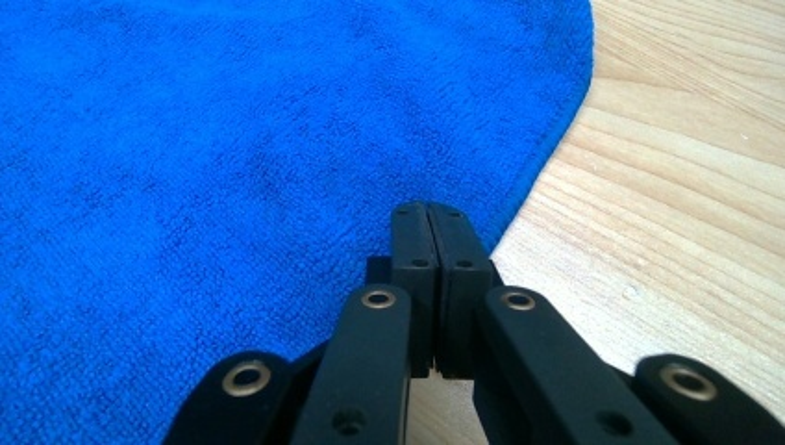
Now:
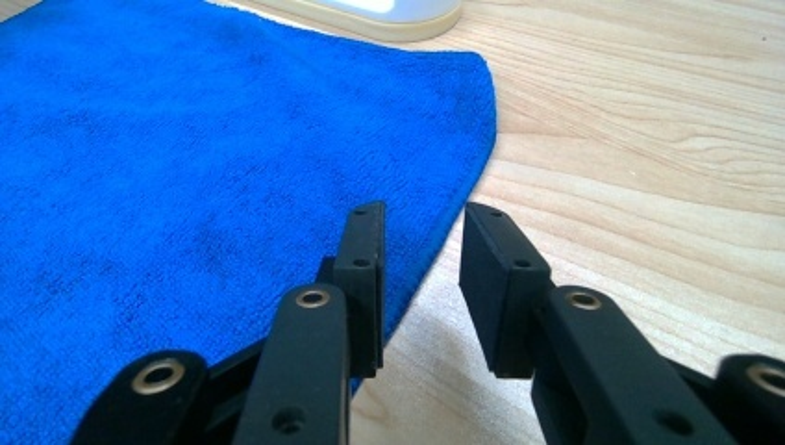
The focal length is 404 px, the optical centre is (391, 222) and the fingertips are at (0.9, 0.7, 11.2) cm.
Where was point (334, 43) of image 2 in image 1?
out of view
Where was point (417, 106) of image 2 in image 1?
[499, 36]
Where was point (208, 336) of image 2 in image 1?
[265, 271]
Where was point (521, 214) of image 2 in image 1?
[614, 171]
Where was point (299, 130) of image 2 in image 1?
[365, 50]
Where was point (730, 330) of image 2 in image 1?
out of view
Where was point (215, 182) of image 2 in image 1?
[270, 101]
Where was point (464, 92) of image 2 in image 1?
[558, 24]
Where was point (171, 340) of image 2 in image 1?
[223, 271]
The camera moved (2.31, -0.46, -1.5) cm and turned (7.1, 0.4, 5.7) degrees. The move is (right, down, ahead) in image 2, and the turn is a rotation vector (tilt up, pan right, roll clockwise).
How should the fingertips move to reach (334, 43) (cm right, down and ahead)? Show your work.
In image 1: out of view, so can't triangulate
Estimated depth: about 21.1 cm
Right of the camera = (x - centre x) * depth / focal length = (334 - 391) * 21.1 / 404 = -3.0 cm
Down from the camera = (y - centre y) * depth / focal length = (43 - 222) * 21.1 / 404 = -9.3 cm
Offset = (right, down, depth) - fingertips = (-3.0, -9.3, 21.1) - (0.9, 0.7, 11.2) = (-3.9, -10.0, 9.9) cm
Would the fingertips close on that exact spot? no
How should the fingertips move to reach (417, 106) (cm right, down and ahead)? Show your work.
In image 1: (499, 36)
Lens distortion: small
Without the rotation = (499, 36) rotated by (-7.1, -0.4, -5.7) degrees = (475, 85)
Shift in x = 475 - 417 = 58 px
Pixels from centre = 475 - 391 = 84 px
Depth = (focal length * move right - pixels from centre * move ahead) / shift = (404 * 2.31 - 84 * (-1.5)) / 58 = (933.24 - (-126)) / 58 = 1059.24 / 58 = 18.3 cm
Right of the camera = (x - centre x) * depth / focal length = (417 - 391) * 18.3 / 404 = 1.2 cm
Down from the camera = (y - centre y) * depth / focal length = (106 - 222) * 18.3 / 404 = -5.3 cm
Offset = (right, down, depth) - fingertips = (1.2, -5.3, 18.3) - (0.9, 0.7, 11.2) = (0.3, -6.0, 7.1) cm
Would the fingertips close on that exact spot? no
